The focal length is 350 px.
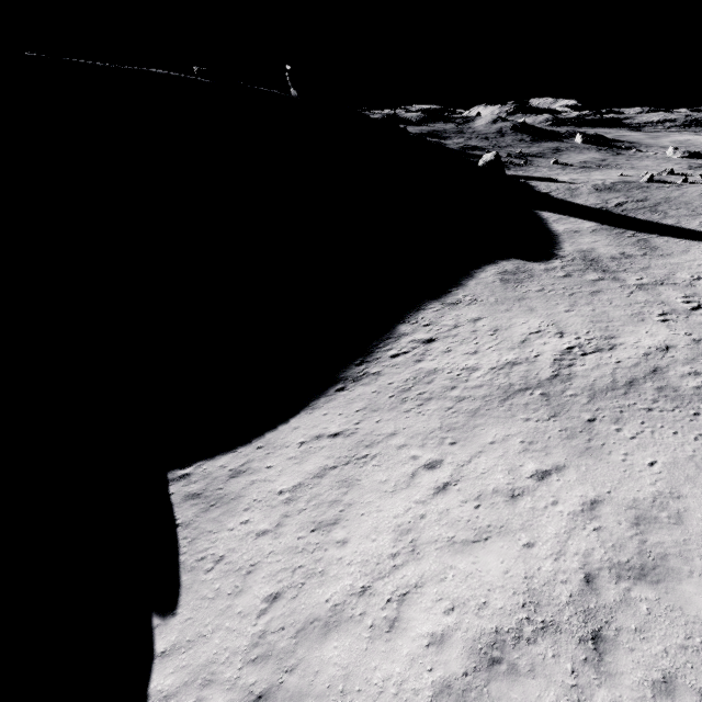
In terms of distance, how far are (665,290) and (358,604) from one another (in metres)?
27.3

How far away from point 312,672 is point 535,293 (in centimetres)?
2358

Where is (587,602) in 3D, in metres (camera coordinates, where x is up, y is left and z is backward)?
(-5.82, -5.46, -8.11)

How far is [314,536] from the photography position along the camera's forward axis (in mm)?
10406

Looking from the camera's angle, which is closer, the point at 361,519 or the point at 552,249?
the point at 361,519

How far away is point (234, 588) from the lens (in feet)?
30.4

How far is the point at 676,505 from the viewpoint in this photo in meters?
9.85

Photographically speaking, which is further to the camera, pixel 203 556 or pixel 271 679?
pixel 203 556

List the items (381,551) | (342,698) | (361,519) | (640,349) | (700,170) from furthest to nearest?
(700,170), (640,349), (361,519), (381,551), (342,698)

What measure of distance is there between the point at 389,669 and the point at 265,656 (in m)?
2.79

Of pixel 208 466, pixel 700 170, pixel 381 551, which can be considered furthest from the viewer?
pixel 700 170

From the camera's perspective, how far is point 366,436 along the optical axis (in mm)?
14016

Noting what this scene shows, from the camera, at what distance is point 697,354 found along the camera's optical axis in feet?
53.0

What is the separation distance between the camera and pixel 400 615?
8352 mm

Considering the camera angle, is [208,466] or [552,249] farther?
[552,249]

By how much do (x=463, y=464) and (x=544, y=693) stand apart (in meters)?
5.99

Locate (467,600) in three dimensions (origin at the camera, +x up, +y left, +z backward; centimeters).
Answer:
(-602, -282, -846)

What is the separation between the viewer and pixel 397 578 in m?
9.12

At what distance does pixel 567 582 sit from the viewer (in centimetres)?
852

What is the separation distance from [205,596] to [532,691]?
7.71 m

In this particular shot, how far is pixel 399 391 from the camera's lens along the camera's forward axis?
16.3m

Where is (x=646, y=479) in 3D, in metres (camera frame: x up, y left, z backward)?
(-3.92, -8.99, -10.68)

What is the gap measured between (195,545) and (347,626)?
501cm
